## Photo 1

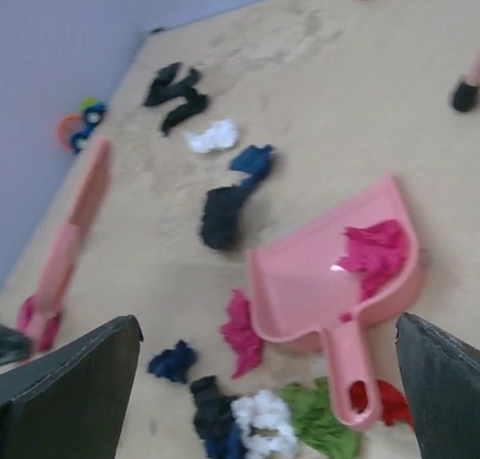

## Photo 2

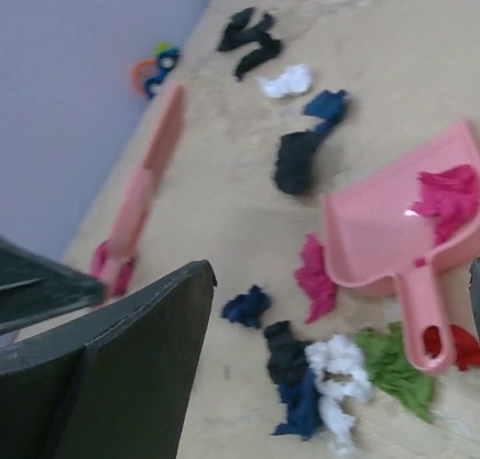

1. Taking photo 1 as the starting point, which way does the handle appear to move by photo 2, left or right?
Right.
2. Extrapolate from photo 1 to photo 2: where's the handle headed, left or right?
Right.
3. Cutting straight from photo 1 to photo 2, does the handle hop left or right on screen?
Right.
